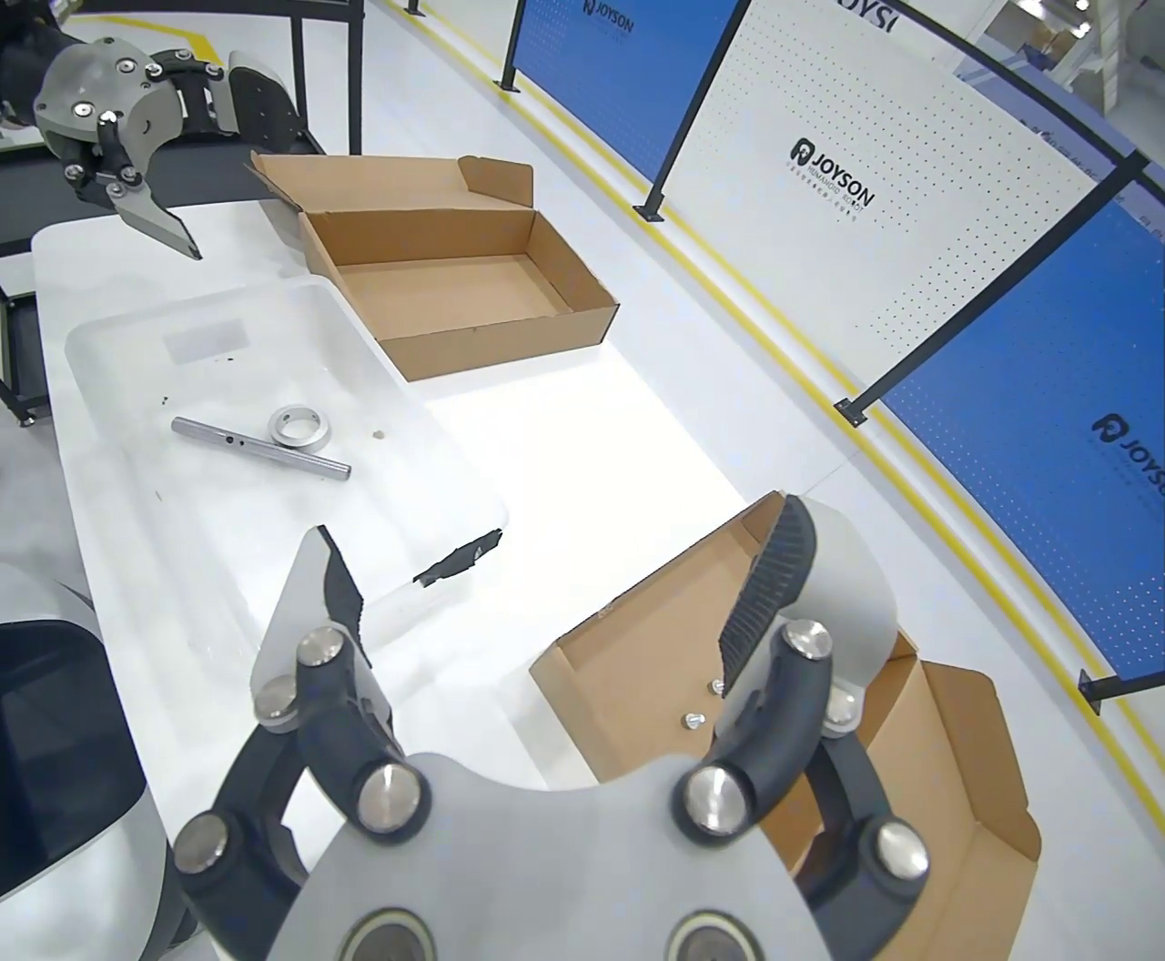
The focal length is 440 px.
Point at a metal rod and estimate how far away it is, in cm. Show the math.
Location: (244, 445)
Opposite edges: (171, 424), (350, 474)
Apparent size = √((350 − 171)² + (474 − 424)²) = 186 px
Actual size ≈ 15.0 cm
Depth = focal length × actual size / apparent size = 440 × 15.0 / 186 = 35.5 cm
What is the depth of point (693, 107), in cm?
181.3
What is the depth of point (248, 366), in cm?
41.4
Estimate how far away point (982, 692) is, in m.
0.378
